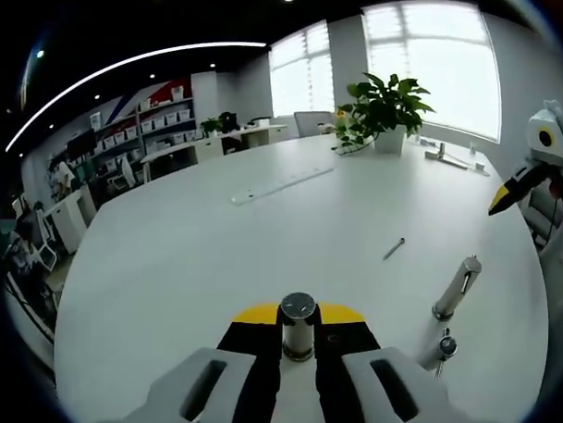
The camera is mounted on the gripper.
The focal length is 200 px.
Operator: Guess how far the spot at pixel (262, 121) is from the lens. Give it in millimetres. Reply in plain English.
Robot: The depth of the spot at pixel (262, 121) is 3418 mm.
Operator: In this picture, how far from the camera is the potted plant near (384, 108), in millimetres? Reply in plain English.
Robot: The depth of the potted plant near (384, 108) is 630 mm.
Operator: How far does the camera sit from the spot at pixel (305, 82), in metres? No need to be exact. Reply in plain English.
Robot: The z-distance from the camera to the spot at pixel (305, 82) is 2.92 m.
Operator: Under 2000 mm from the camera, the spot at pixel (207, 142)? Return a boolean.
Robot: false
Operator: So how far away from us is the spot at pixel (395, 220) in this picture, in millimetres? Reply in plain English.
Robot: The spot at pixel (395, 220) sits 276 mm from the camera.
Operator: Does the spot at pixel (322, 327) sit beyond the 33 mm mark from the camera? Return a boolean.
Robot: true
